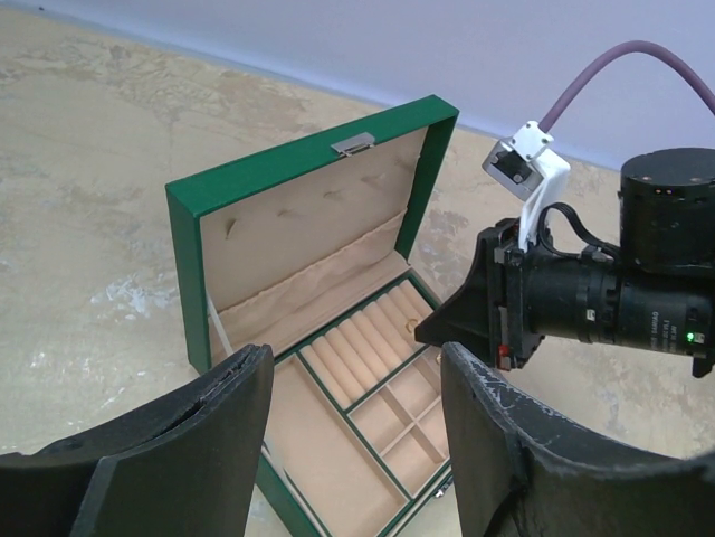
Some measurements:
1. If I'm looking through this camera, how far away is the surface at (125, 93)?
0.552 m
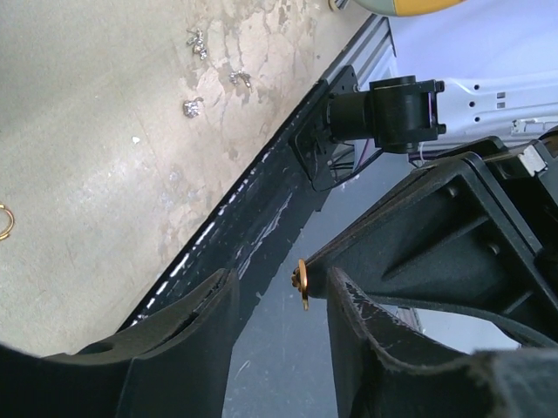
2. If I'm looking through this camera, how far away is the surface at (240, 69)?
0.384 m
